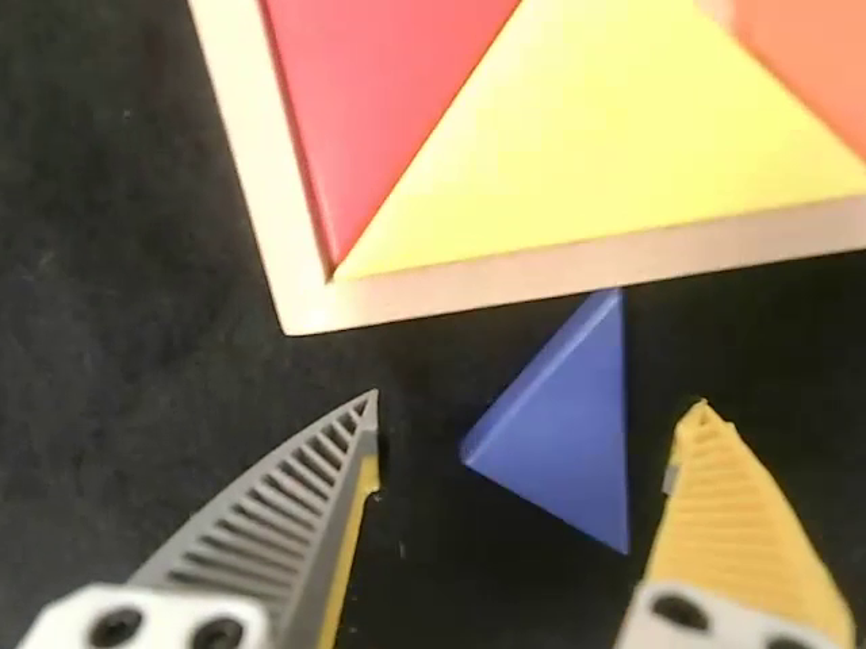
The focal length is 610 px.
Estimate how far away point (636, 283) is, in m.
0.123
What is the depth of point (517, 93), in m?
0.104
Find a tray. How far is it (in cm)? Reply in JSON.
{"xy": [541, 277], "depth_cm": 11.7}
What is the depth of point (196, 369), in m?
0.130
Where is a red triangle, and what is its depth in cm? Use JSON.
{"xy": [379, 81], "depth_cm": 10.3}
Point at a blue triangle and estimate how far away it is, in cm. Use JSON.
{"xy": [560, 440], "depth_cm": 13.1}
